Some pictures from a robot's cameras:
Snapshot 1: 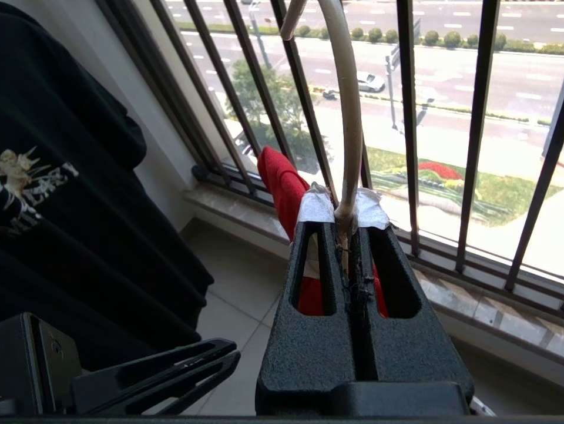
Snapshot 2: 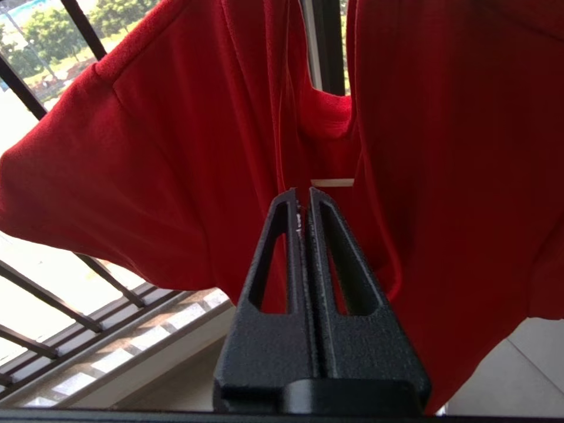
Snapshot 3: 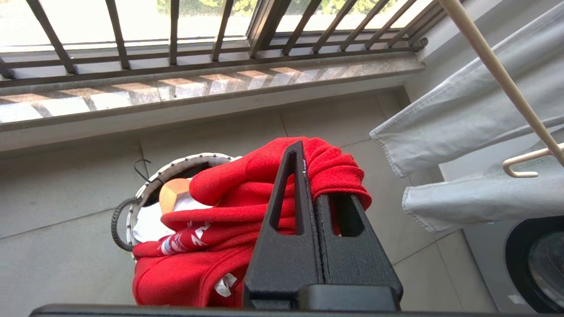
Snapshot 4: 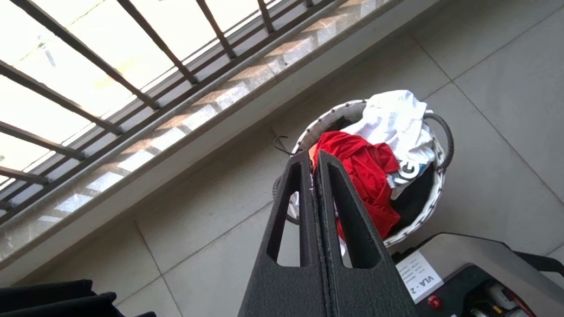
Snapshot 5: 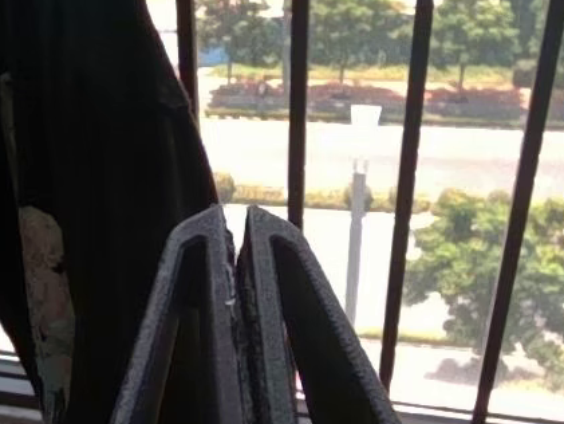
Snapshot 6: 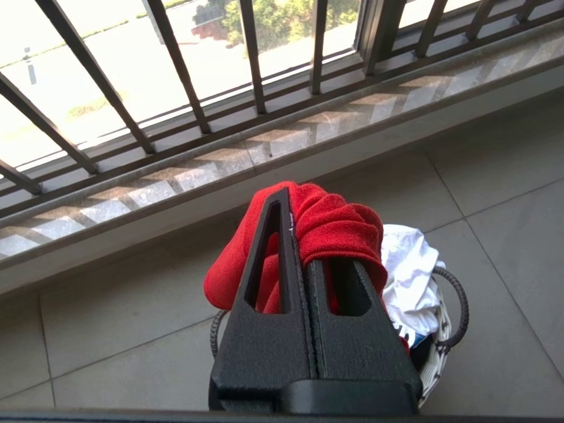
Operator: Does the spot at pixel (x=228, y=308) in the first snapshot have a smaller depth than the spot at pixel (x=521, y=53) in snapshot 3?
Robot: No.
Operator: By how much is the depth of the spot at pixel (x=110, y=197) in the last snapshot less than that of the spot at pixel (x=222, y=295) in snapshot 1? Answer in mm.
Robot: 772 mm.
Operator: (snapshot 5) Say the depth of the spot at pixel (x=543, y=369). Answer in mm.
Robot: About 1271 mm.
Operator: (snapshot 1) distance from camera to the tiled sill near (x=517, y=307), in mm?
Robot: About 927 mm.
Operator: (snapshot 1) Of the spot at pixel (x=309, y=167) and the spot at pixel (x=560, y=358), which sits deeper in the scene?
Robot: The spot at pixel (x=309, y=167).
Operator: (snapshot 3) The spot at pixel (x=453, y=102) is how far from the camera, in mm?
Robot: About 686 mm.
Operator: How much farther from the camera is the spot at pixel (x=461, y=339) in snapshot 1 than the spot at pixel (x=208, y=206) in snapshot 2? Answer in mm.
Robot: 874 mm.
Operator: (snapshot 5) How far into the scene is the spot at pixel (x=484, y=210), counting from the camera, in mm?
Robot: About 1161 mm.
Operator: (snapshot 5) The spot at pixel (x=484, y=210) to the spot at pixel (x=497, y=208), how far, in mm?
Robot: About 16 mm.
